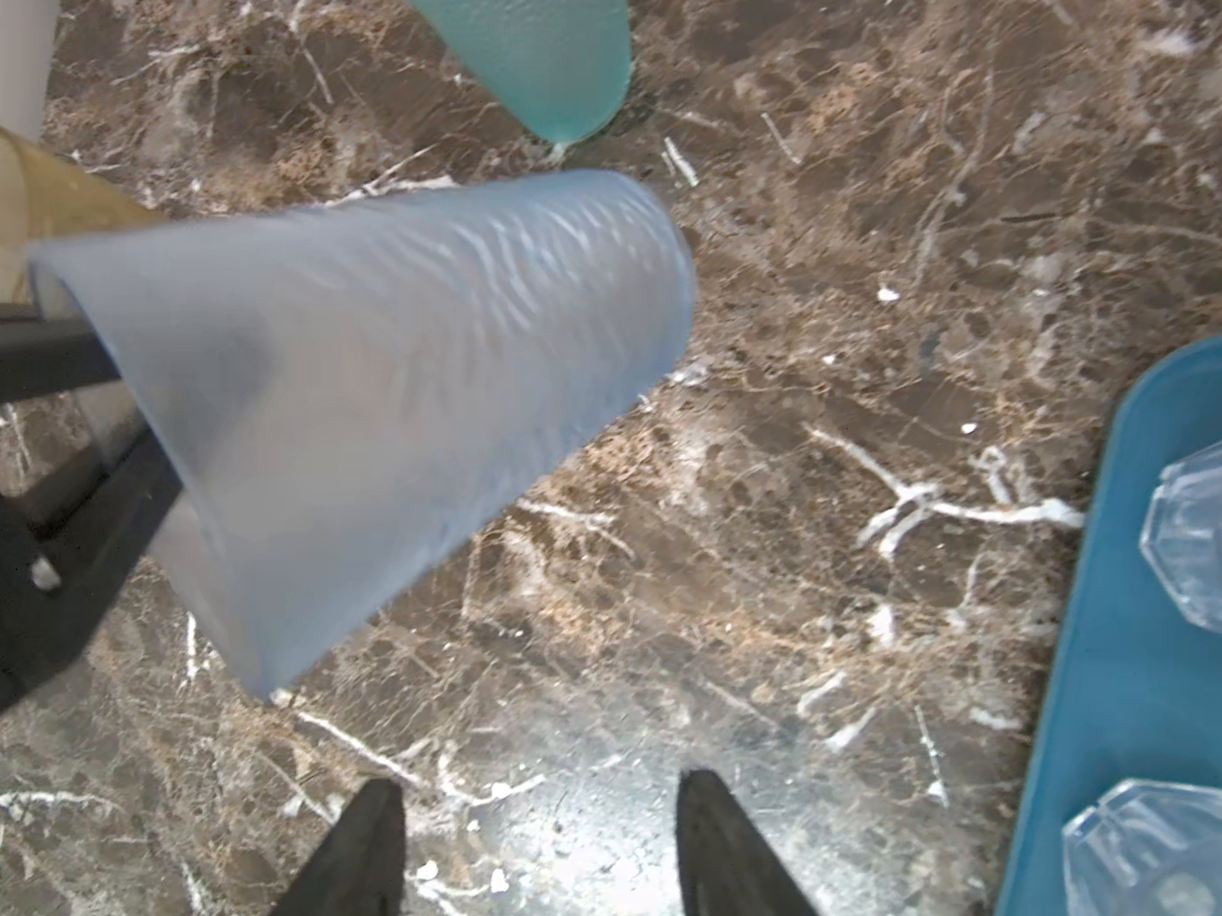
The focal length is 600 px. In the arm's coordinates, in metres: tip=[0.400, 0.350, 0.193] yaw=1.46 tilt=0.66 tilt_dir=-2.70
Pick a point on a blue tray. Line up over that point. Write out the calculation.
Blue tray: at (1167, 704)
Going straight down, the gripper lands at: (697, 626)
Gap right in the image ~ 0.154 m
Gap up in the image ~ -0.014 m
Image right, in the arm's axes = (cos(yaw), sin(yaw)) = (cos(1.46), sin(1.46)) = (0.111, 0.994)
Image up, in the arm's axes = (-sin(yaw), cos(yaw)) = (-0.994, 0.111)
Move = gap right * image right + gap up * image up = 0.154 * (0.111, 0.994) + (-0.014) * (-0.994, 0.111) = (0.031, 0.152) m
New position = tip + move = (0.400, 0.350) + (0.031, 0.152) = (0.431, 0.502) m
Length of the move = sqrt(0.031**2 + 0.152**2) = 0.155 m
Lined up before the move (within 0.02 m)? 0.155 >= 0.02, so no
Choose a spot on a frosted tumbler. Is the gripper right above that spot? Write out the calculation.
Frosted tumbler: at (1221, 906)
Going straight down, the gripper lands at: (697, 626)
Gap right in the image ~ 0.129 m
Gap up in the image ~ -0.040 m
Image right, in the arm's axes = (cos(yaw), sin(yaw)) = (cos(1.46), sin(1.46)) = (0.111, 0.994)
Image up, in the arm's axes = (-sin(yaw), cos(yaw)) = (-0.994, 0.111)
Move = gap right * image right + gap up * image up = 0.129 * (0.111, 0.994) + (-0.040) * (-0.994, 0.111) = (0.054, 0.124) m
New position = tip + move = (0.400, 0.350) + (0.054, 0.124) = (0.454, 0.474) m
Length of the move = sqrt(0.054**2 + 0.124**2) = 0.135 m
Lined up (within 0.02 m)? 0.135 >= 0.02, so no
